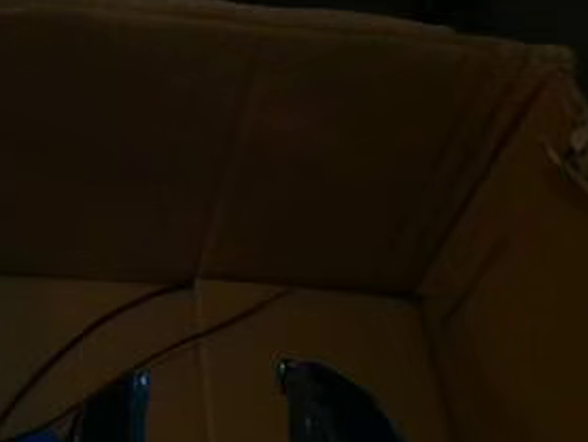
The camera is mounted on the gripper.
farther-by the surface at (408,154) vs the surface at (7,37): 8.1 centimeters.
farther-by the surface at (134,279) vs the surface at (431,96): 6.3 centimeters.
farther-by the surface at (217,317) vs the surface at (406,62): 7.4 centimeters.
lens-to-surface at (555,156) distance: 39.2 centimeters.
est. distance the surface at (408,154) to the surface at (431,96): 3.3 centimeters.
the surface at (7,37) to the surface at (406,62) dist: 17.0 centimeters.
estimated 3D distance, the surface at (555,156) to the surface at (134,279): 21.8 centimeters.
